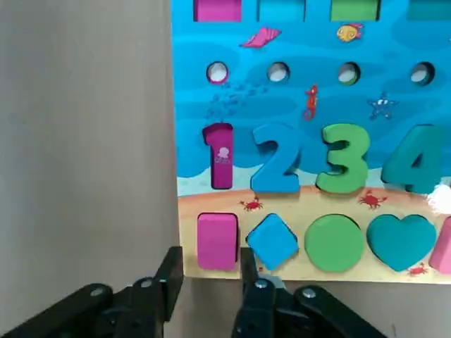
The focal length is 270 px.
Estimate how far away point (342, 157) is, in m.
0.150
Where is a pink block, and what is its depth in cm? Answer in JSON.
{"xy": [216, 228], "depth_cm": 16.1}
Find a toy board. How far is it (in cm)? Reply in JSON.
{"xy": [312, 107], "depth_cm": 14.8}
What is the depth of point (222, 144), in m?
0.155
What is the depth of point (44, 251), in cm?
18.3
